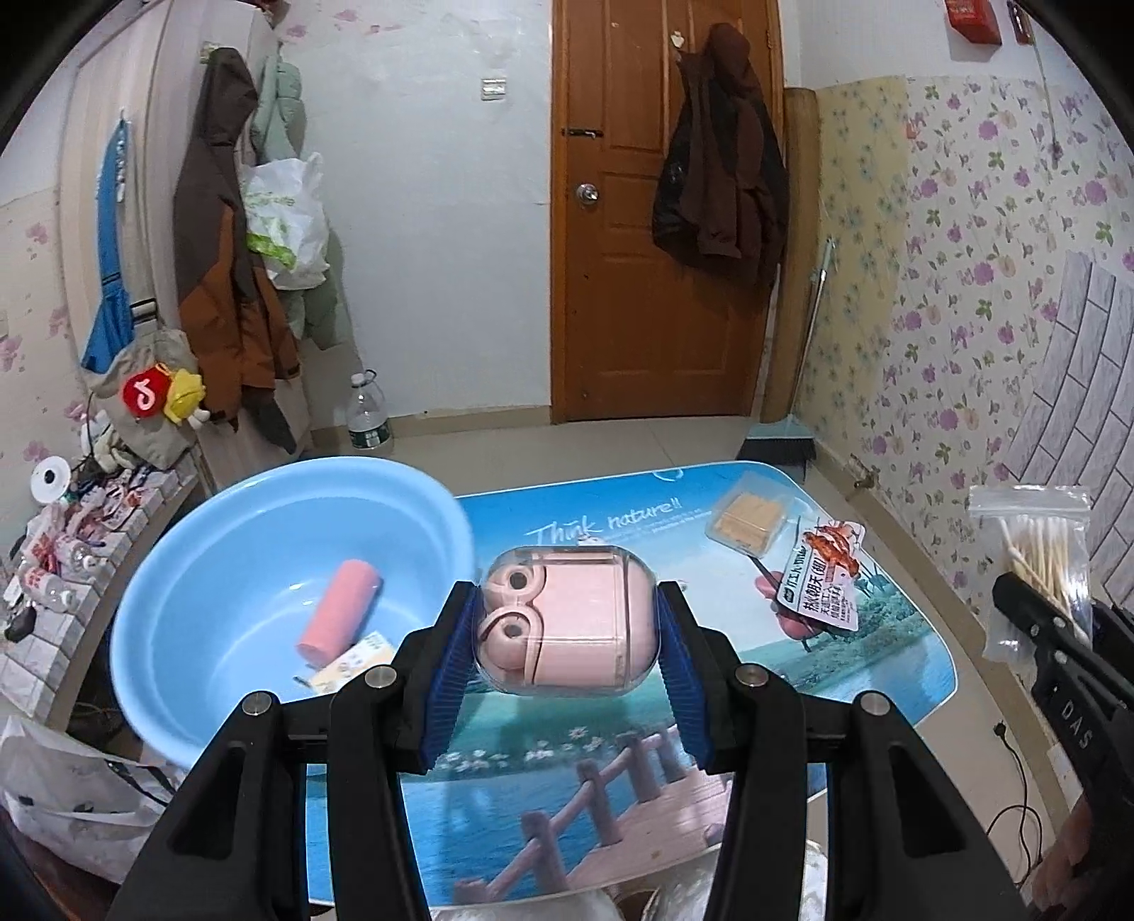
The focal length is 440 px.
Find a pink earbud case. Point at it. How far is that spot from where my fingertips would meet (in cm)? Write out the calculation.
Where the fingertips would meet: pixel (565, 593), depth ≈ 13.1 cm
Pink earbud case: pixel (568, 618), depth ≈ 10.0 cm
Ahead = object depth - fingertip depth = 10.0 - 13.1 = -3.1 cm
Right of the fingertips ≈ 0.1 cm
Down from the fingertips ≈ -0.2 cm
Total distance = √(ahead² + right² + down²) = √((-3.1)² + 0.1² + (-0.2)²) = 3.1 cm
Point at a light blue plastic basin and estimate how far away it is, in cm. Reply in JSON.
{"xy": [214, 612], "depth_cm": 24.8}
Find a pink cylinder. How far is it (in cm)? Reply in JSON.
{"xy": [352, 589], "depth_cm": 29.2}
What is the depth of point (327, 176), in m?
1.08
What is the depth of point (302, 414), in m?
1.50
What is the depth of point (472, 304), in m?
1.48
